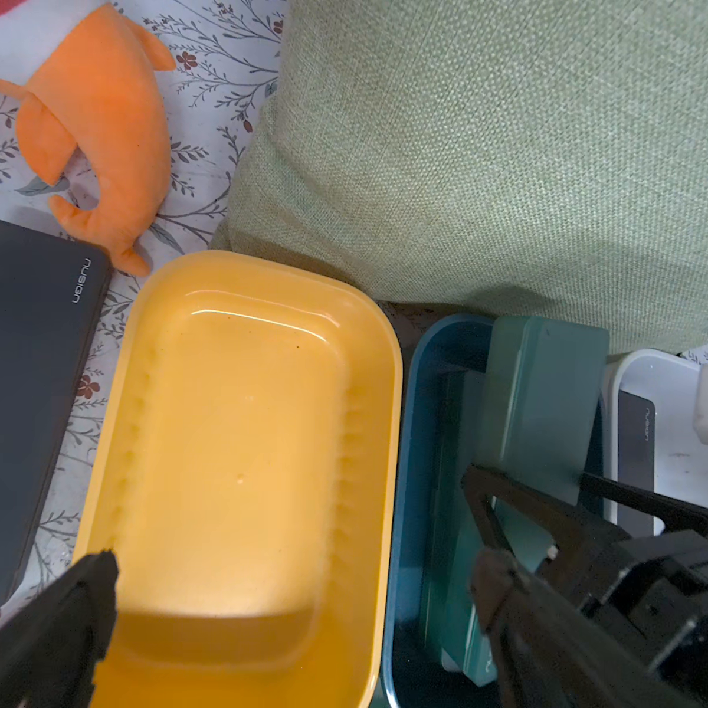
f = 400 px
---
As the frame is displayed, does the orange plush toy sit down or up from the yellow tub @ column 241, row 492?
Up
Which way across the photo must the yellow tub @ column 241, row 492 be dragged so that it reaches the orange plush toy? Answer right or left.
Left
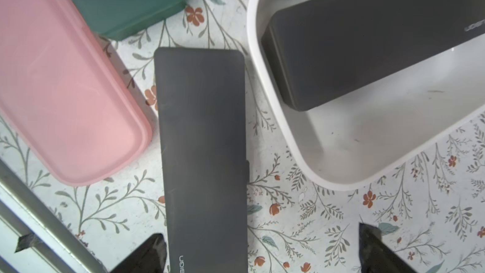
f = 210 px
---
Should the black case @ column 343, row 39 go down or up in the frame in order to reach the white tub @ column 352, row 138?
Down
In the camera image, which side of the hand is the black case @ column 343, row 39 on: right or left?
Right
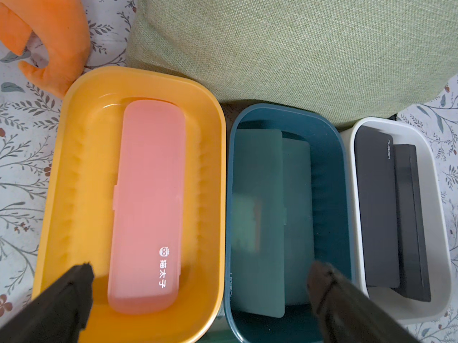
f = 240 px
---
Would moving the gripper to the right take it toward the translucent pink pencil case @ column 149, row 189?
No
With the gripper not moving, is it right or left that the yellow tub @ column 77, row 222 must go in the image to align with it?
Right
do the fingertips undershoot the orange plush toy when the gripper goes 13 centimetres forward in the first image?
Yes
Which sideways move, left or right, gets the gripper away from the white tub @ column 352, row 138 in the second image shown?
Left
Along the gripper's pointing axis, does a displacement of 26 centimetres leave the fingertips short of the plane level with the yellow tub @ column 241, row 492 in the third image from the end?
No
